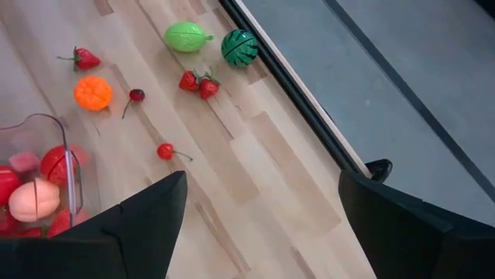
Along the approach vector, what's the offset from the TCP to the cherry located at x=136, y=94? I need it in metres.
0.30 metres
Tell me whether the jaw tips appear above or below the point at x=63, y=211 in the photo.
above
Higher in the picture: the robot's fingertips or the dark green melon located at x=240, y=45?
the dark green melon located at x=240, y=45
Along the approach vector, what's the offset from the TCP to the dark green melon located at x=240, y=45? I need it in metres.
0.34 metres
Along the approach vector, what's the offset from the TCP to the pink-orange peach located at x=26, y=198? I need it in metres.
0.17 metres
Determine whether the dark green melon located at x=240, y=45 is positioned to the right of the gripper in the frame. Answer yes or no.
no
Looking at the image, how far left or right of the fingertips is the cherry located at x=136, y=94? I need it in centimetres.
left by 19 centimetres
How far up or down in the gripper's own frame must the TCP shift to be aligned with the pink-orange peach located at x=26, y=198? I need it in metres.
down by 0.12 metres
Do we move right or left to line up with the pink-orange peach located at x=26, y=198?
left
